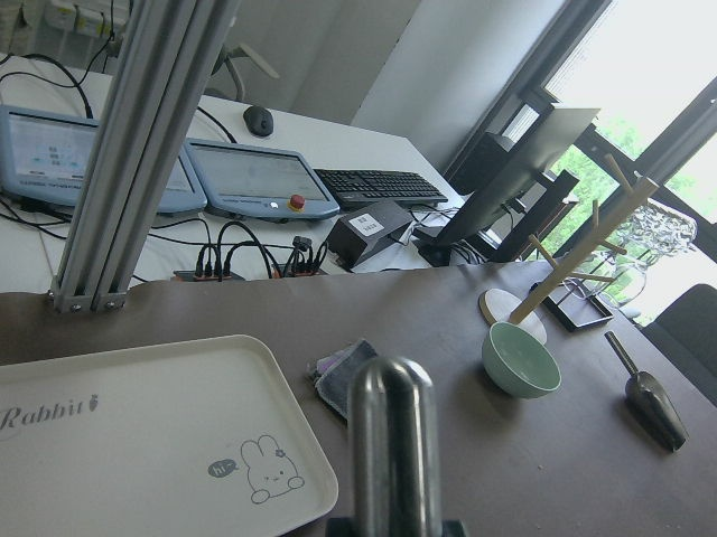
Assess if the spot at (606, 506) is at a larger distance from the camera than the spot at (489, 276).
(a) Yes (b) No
b
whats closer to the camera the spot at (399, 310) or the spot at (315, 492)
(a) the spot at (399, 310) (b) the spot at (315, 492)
b
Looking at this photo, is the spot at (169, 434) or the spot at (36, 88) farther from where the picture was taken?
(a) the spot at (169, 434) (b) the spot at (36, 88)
b
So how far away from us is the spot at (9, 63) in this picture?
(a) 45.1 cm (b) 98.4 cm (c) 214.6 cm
b
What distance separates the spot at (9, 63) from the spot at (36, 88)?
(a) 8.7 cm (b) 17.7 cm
a
